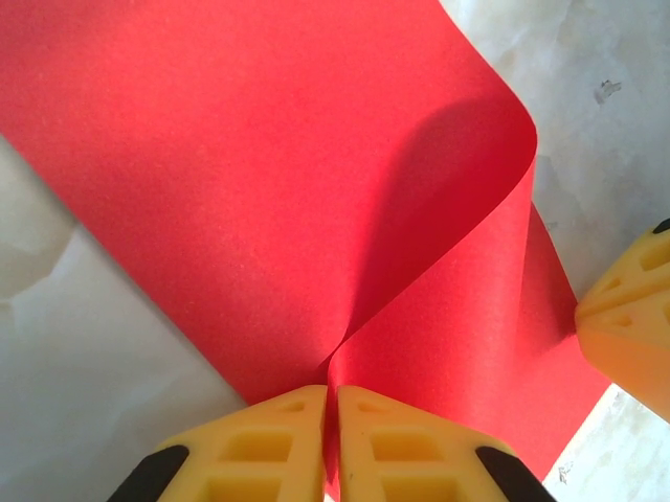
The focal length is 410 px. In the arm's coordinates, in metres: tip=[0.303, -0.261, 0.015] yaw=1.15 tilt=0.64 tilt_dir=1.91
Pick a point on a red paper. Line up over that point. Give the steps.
Red paper: pixel (304, 172)
Where the gripper would land: (327, 401)
Error right in the image ≈ -0.007 m
Error up in the image ≈ 0.052 m
Image right, in the arm's axes = (cos(yaw), sin(yaw)) = (cos(1.15), sin(1.15)) = (0.408, 0.913)
Image up, in the arm's axes = (-sin(yaw), cos(yaw)) = (-0.913, 0.408)
Move = error right × image right + error up × image up = -0.007 × (0.408, 0.913) + 0.052 × (-0.913, 0.408) = (-0.050, 0.015) m
Goal = tip + move = (0.303, -0.261) + (-0.050, 0.015) = (0.253, -0.246) m
Distance to move = √((-0.050)² + 0.015²) = 0.052 m
Already lined up (within 0.02 m)? 0.052 ≥ 0.02, so no
